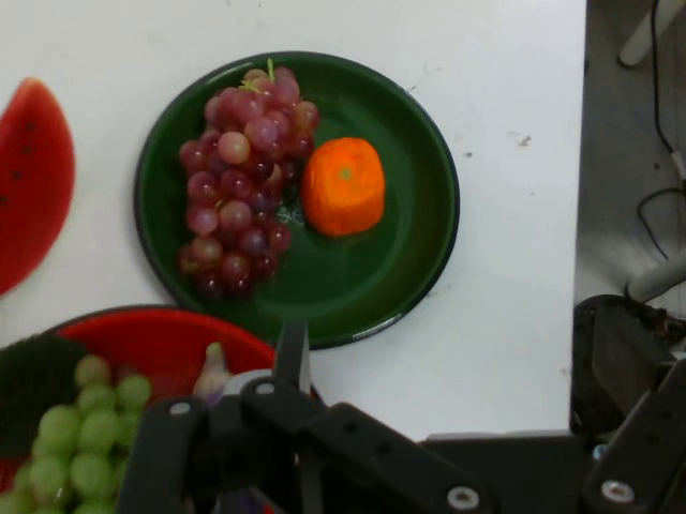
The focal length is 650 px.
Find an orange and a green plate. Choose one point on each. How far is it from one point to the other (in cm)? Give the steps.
Orange: pixel (344, 185), depth ≈ 42.8 cm
Green plate: pixel (417, 268), depth ≈ 44.7 cm
Offset across the image ≈ 7.5 cm
Depth offset = 44.7 - 42.8 = 1.9 cm
Distance = √(offset across the image² + depth offset²) = √(7.5² + 1.9²) = 7.7 cm
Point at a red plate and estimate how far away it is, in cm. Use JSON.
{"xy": [161, 336], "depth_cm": 40.8}
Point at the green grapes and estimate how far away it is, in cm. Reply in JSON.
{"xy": [92, 423], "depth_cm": 34.6}
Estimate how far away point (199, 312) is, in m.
0.409
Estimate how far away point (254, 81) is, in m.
0.442
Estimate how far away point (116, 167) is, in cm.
47.5
